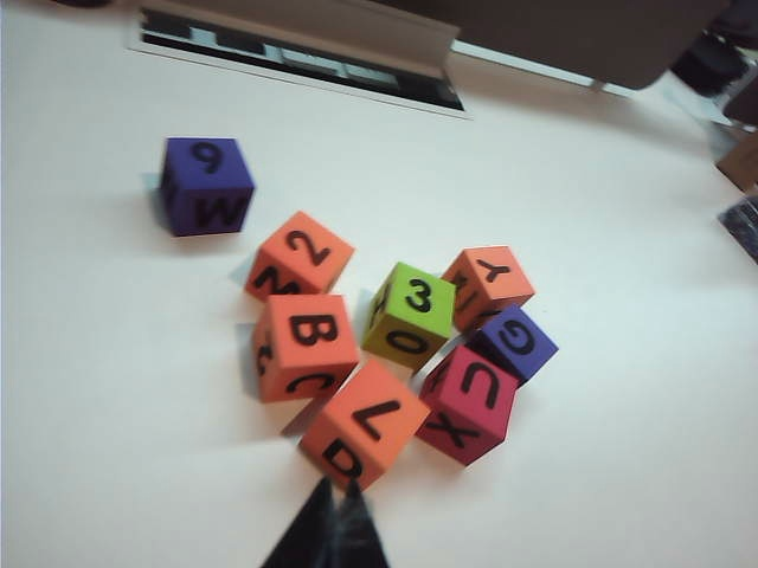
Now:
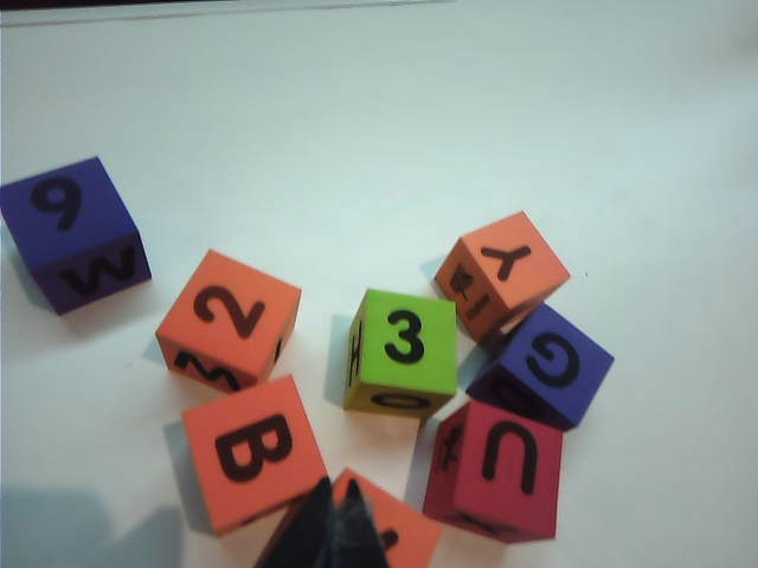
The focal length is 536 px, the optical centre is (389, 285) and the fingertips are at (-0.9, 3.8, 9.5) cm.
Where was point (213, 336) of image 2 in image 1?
[296, 259]
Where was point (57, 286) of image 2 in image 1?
[185, 212]
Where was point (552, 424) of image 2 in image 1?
[511, 374]
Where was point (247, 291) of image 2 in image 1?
[320, 240]
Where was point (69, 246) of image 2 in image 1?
[209, 183]
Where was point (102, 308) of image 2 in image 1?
[204, 241]
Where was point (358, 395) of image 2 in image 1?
[377, 332]
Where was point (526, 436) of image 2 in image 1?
[493, 375]
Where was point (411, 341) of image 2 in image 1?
[423, 299]
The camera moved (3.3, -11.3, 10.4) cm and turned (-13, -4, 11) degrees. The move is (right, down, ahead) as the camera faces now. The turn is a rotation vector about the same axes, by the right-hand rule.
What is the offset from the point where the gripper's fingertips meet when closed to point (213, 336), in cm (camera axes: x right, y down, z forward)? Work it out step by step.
Match in image 1: (296, 259)
Lens distortion: small
Corrected for the turn = (296, 259) rotated by (13, 4, -11) degrees = (316, 151)
Shift in y = 151 - 336 = -185 px
Pixels from centre = 151 - 285 = -134 px
Depth = (focal length · move down - pixels from centre · move ahead) / shift = (536 · (-11.3) - (-134) · 10.4) / (-185) = (-6056.8 - (-1393.6)) / (-185) = -4663.2 / (-185) = 25.2 cm
Right of the camera = (x - centre x) · depth / focal length = (213 - 389) · 25.2 / 536 = -8.3 cm
Down from the camera = (y - centre y) · depth / focal length = (336 - 285) · 25.2 / 536 = 2.4 cm
Offset = (right, down, depth) - fingertips = (-8.3, 2.4, 25.2) - (-0.9, 3.8, 9.5) = (-7.4, -1.4, 15.7) cm
Between the fingers? no
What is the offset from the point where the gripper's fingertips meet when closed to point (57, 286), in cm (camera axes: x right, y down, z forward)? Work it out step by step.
Match in image 1: (185, 212)
Lens distortion: small
Corrected for the turn = (185, 212) rotated by (13, 4, -11) degrees = (196, 125)
Shift in y = 125 - 286 = -161 px
Pixels from centre = 125 - 285 = -160 px
Depth = (focal length · move down - pixels from centre · move ahead) / shift = (536 · (-11.3) - (-160) · 10.4) / (-161) = (-6056.8 - (-1664)) / (-161) = -4392.8 / (-161) = 27.3 cm
Right of the camera ≈ -16.7 cm
Down from the camera ≈ 0.1 cm
Offset = (right, down, depth) - fingertips = (-16.7, 0.1, 27.3) - (-0.9, 3.8, 9.5) = (-15.8, -3.7, 17.8) cm
Between the fingers? no
